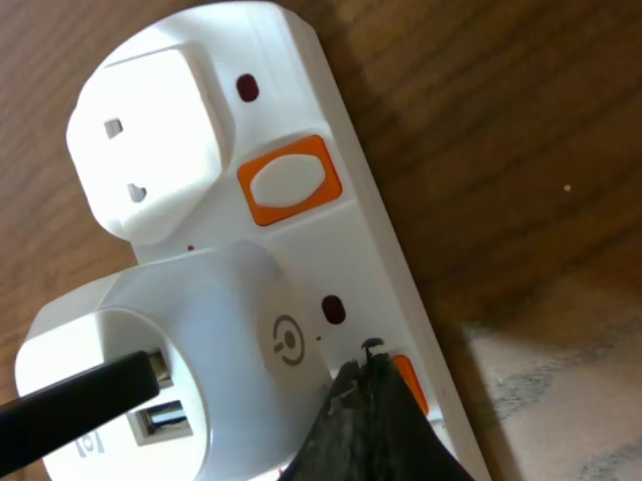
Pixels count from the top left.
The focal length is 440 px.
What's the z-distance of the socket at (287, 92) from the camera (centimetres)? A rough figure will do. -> 10 cm.
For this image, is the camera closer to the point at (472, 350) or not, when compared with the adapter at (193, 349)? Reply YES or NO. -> NO.
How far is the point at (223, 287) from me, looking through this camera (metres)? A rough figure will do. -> 0.08 m.
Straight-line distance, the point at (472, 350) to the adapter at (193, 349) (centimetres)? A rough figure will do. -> 7 cm.
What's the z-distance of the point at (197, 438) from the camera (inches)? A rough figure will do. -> 3 in.
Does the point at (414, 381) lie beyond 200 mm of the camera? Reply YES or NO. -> NO.
